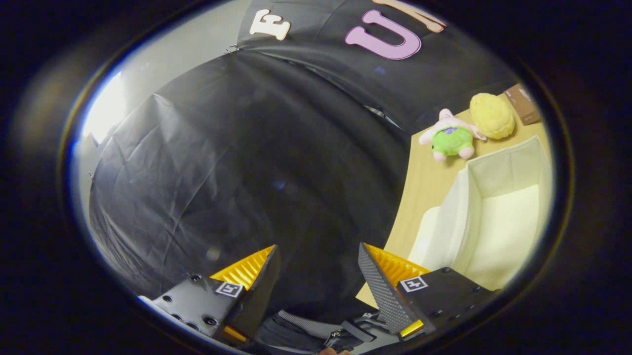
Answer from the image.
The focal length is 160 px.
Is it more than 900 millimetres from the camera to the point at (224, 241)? No
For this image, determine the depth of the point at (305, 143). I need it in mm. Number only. 627
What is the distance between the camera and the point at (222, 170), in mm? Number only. 471
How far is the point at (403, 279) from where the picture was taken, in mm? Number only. 74
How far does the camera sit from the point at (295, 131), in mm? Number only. 620
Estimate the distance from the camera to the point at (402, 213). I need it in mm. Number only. 577
